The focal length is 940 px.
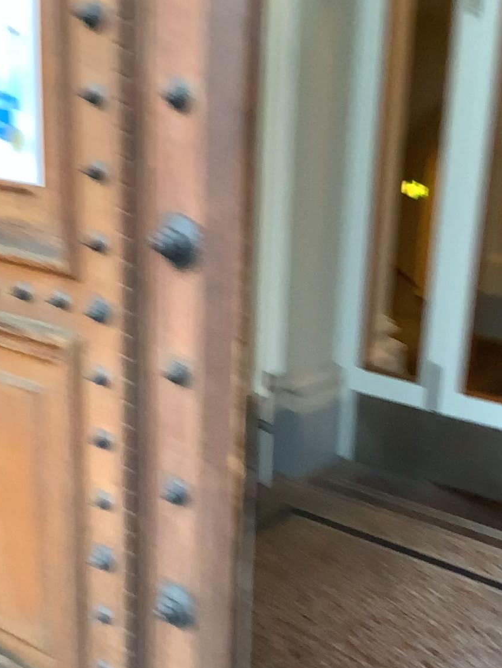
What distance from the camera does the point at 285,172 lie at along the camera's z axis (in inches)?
141

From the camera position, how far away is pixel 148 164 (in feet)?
4.18

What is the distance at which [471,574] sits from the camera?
3089 millimetres

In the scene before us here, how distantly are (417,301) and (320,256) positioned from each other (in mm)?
453

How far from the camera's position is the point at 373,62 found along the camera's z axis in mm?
3690

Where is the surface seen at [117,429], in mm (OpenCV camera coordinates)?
(-203, 145, 1428)

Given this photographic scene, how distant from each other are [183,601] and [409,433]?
251 cm

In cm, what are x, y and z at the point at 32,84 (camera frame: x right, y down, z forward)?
(-33, -38, 144)

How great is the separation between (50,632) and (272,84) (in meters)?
2.32

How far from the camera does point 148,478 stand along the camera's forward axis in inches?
55.0

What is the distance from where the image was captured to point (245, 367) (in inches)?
48.9

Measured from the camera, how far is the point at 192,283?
1.29m

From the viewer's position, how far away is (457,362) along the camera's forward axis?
3718 millimetres

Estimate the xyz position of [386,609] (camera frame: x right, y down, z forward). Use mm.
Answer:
(422, 859, 2872)

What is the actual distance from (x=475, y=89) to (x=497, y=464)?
56.1 inches

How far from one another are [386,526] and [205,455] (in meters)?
2.26

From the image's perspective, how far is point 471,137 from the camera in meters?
3.50
